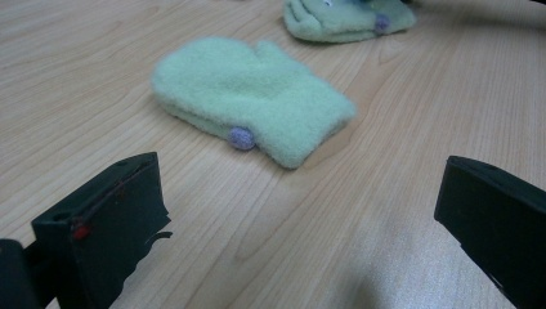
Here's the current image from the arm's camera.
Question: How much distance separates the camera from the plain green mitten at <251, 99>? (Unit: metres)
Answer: around 0.158 metres

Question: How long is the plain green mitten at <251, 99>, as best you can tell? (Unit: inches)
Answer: around 4.2 inches

